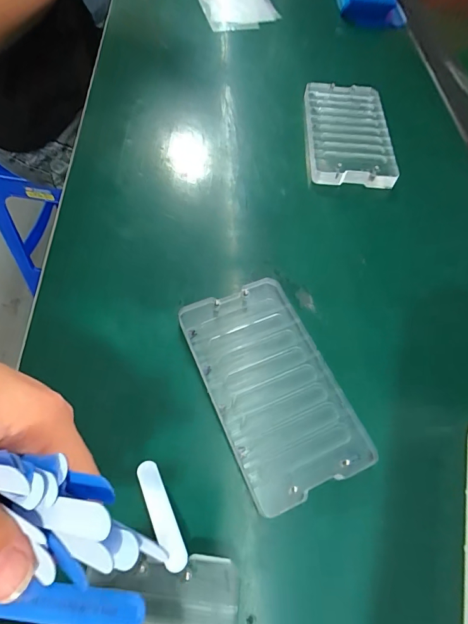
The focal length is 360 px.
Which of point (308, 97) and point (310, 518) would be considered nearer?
point (310, 518)

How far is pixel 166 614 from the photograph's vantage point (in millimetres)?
151

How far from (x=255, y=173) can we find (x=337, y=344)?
0.159 meters

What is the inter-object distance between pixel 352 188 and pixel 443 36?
52.1 cm

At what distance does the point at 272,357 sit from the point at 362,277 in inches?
3.91

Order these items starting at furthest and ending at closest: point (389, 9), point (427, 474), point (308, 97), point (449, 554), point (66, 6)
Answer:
point (66, 6), point (389, 9), point (308, 97), point (427, 474), point (449, 554)

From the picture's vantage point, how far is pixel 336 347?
0.235 m

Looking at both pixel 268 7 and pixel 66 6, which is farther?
pixel 66 6

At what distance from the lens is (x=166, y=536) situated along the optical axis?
0.537 ft

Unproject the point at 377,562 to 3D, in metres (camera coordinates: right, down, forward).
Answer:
(0.070, 0.121, 0.174)

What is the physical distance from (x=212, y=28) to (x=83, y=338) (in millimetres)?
394

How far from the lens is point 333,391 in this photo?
7.99 inches

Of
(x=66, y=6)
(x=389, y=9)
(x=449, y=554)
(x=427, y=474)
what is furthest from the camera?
(x=66, y=6)

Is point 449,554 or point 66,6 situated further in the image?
point 66,6

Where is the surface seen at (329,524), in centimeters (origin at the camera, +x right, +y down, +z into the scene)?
(4.7, 10.6, 17.9)

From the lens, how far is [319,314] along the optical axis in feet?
0.783

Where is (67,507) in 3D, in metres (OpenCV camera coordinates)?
(-0.050, 0.059, 0.108)

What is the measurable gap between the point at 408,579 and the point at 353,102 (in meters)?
0.361

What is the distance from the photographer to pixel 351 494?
0.185 meters

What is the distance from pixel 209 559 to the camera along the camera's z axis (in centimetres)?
16.3

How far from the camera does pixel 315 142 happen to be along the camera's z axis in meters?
0.310

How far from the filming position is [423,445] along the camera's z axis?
211 millimetres

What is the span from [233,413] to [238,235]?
0.430 feet
